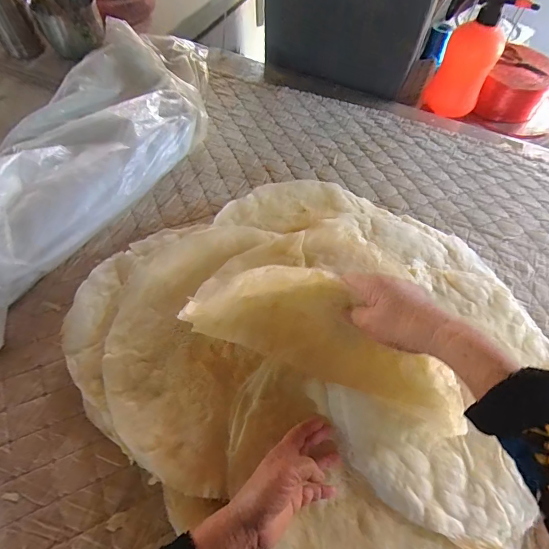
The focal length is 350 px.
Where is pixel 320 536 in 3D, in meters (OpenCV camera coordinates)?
(0.054, 0.305, 0.395)

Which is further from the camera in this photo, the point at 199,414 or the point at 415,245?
the point at 415,245

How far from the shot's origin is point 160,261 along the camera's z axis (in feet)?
1.753

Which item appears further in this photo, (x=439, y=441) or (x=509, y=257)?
(x=509, y=257)

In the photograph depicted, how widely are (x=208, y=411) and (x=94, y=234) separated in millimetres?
345

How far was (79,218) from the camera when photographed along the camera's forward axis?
0.545 meters

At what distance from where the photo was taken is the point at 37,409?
46.5cm

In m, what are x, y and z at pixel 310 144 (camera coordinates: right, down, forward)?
(0.080, -0.284, 0.763)

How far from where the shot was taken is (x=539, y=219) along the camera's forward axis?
0.667 meters

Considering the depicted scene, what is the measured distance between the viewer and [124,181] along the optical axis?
1.975 feet

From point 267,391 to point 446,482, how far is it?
0.257m

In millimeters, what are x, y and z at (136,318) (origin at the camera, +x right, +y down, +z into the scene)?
(-195, 62, 500)

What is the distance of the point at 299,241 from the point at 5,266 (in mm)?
403

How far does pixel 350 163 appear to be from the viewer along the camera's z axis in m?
0.736

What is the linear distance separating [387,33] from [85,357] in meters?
0.982

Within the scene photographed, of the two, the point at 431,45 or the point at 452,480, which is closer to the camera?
the point at 452,480

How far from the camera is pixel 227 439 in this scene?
16.63 inches

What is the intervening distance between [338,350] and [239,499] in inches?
7.14

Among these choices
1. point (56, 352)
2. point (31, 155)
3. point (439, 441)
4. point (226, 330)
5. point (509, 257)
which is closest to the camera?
point (226, 330)

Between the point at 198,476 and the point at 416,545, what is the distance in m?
0.268

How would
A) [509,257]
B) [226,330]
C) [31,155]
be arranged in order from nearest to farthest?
[226,330], [31,155], [509,257]

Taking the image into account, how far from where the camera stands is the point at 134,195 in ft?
2.046

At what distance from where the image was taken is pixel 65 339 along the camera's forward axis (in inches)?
18.97
